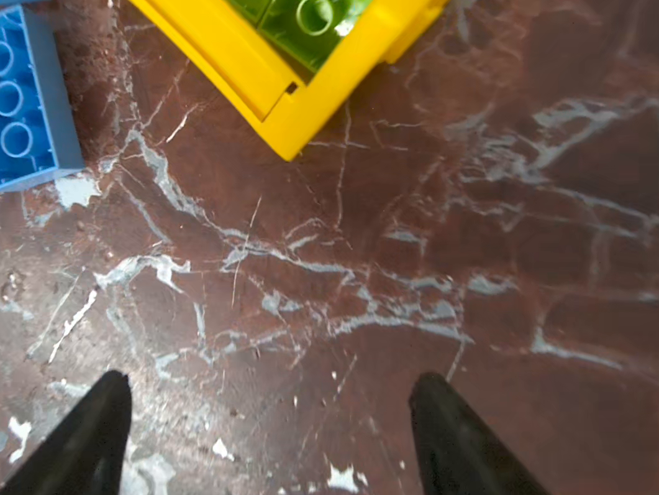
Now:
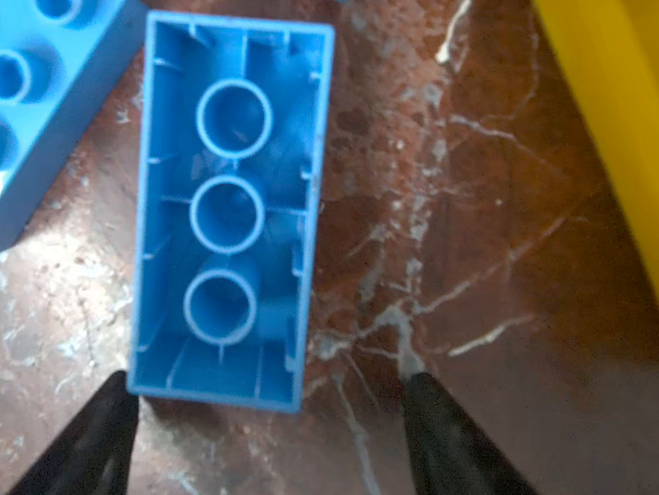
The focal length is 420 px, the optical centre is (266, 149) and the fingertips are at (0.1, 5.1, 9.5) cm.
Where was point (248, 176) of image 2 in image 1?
[11, 79]
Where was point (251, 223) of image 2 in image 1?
[18, 99]
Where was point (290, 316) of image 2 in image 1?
[44, 129]
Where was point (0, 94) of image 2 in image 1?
out of view
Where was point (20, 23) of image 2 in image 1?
out of view
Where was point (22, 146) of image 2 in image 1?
out of view
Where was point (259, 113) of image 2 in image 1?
[7, 51]
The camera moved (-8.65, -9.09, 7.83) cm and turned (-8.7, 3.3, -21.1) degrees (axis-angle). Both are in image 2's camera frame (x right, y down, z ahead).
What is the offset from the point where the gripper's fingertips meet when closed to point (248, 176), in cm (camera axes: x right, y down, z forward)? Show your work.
Match in image 1: (11, 79)
Lens distortion: small
Corrected for the turn = (11, 79) rotated by (8.7, -3.3, 21.1) degrees = (21, -93)
Disparity in y = -93 - 176 = -269 px
Pixels from centre = -93 - 149 = -242 px
Depth = (focal length × move down - pixels from centre × move ahead) / disparity = (420 × (-9.09) - (-242) × 7.83) / (-269) = (-3817.8 - (-1894.86)) / (-269) = -1922.94 / (-269) = 7.1 cm
Right of the camera = (x - centre x) × depth / focal length = (248 - 266) × 7.1 / 420 = -0.3 cm
Down from the camera = (y - centre y) × depth / focal length = (176 - 149) × 7.1 / 420 = 0.5 cm
Offset = (right, down, depth) - fingertips = (-0.3, 0.5, 7.1) - (0.1, 5.1, 9.5) = (-0.4, -4.6, -2.4) cm
Would the fingertips close on that exact spot? no
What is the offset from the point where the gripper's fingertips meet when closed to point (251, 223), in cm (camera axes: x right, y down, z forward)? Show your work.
Match in image 1: (18, 99)
Lens distortion: small
Corrected for the turn = (18, 99) rotated by (8.7, -3.3, 21.1) degrees = (22, -68)
Disparity in y = -68 - 223 = -291 px
Pixels from centre = -68 - 149 = -217 px
Depth = (focal length × move down - pixels from centre × move ahead) / disparity = (420 × (-9.09) - (-217) × 7.83) / (-291) = (-3817.8 - (-1699.11)) / (-291) = -2118.69 / (-291) = 7.3 cm
Right of the camera = (x - centre x) × depth / focal length = (251 - 266) × 7.3 / 420 = -0.3 cm
Down from the camera = (y - centre y) × depth / focal length = (223 - 149) × 7.3 / 420 = 1.3 cm
Offset = (right, down, depth) - fingertips = (-0.3, 1.3, 7.3) - (0.1, 5.1, 9.5) = (-0.4, -3.8, -2.2) cm
Would the fingertips close on that exact spot? no
